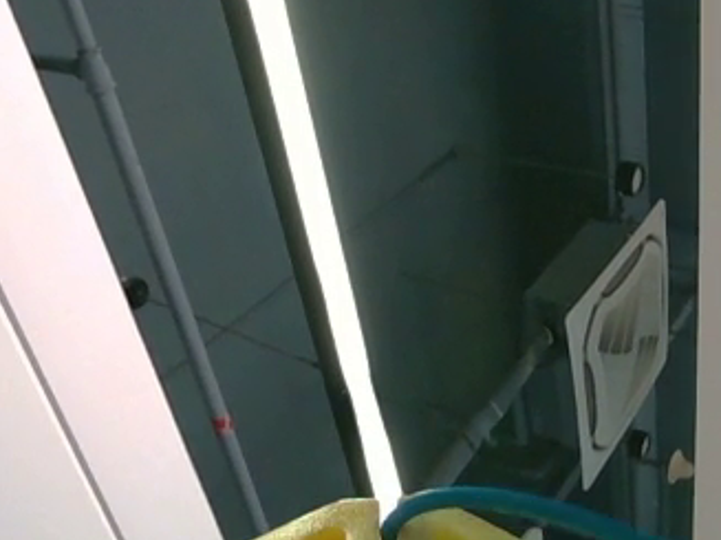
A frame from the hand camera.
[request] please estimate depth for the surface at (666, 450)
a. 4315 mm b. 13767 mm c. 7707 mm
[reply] a. 4315 mm
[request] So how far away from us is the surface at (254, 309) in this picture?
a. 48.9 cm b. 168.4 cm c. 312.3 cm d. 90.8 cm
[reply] c. 312.3 cm
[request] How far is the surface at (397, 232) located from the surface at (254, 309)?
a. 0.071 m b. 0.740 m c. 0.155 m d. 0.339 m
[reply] b. 0.740 m
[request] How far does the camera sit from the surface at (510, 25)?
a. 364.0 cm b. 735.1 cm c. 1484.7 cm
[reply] a. 364.0 cm
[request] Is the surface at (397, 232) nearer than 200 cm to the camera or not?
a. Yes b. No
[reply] b. No
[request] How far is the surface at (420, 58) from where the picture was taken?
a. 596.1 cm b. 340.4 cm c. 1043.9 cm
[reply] b. 340.4 cm
